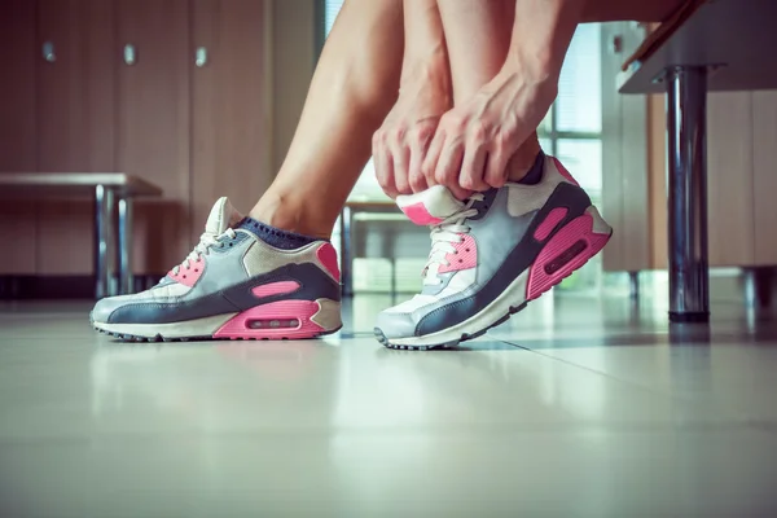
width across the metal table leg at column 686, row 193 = 5 centimeters
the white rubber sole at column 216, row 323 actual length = 27 centimeters
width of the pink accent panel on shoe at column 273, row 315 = 4 centimeters
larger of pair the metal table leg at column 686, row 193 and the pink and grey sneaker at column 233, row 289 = The metal table leg
